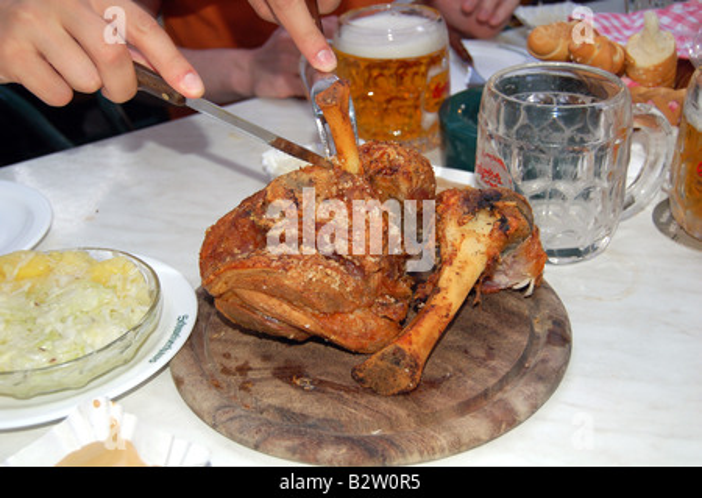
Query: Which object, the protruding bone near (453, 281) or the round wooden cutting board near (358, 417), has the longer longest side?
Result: round wooden cutting board
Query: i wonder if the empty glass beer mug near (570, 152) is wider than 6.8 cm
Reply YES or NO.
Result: YES
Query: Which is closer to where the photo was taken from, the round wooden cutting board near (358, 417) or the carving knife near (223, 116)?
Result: round wooden cutting board
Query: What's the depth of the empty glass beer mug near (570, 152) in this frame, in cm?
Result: 86.0
